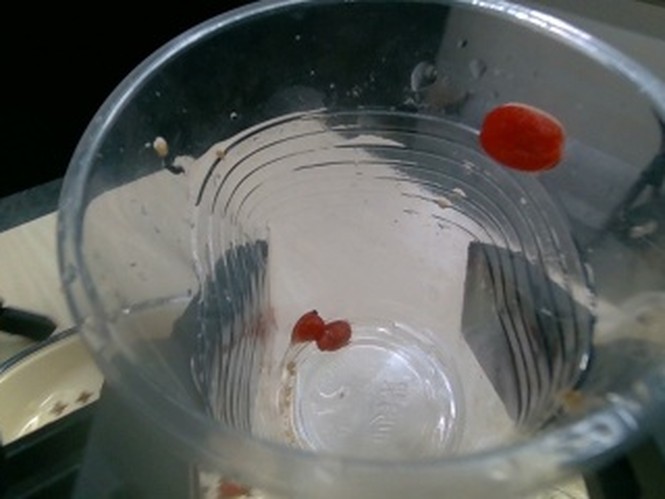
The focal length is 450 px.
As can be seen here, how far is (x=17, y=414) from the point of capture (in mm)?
234

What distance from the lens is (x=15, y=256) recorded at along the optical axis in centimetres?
44.6

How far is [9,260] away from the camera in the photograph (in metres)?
0.441

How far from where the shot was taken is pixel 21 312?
366 millimetres

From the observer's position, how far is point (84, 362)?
25.3 centimetres

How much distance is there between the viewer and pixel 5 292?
41.3cm

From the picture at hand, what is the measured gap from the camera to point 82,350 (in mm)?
251

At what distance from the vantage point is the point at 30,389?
0.238 m

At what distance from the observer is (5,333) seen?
0.372 meters

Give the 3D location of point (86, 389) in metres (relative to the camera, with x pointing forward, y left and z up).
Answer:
(0.247, 0.136, -0.078)
